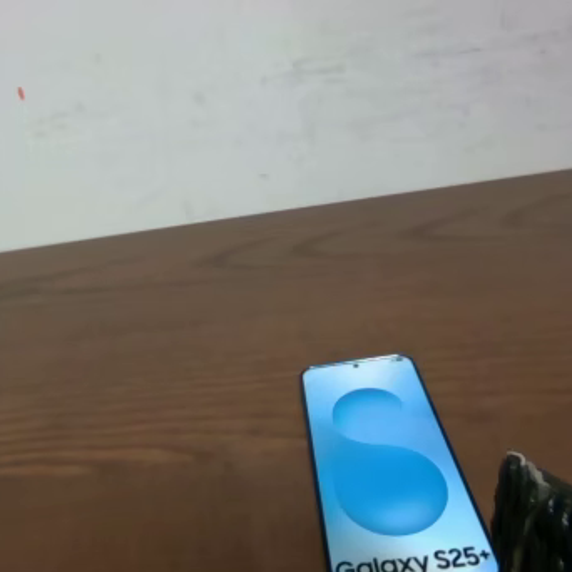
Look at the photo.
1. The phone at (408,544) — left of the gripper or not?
no
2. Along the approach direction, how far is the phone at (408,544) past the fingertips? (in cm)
10 centimetres in the pointing direction.
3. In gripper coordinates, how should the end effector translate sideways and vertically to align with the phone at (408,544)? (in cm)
Go 8 centimetres to the right and 14 centimetres down.
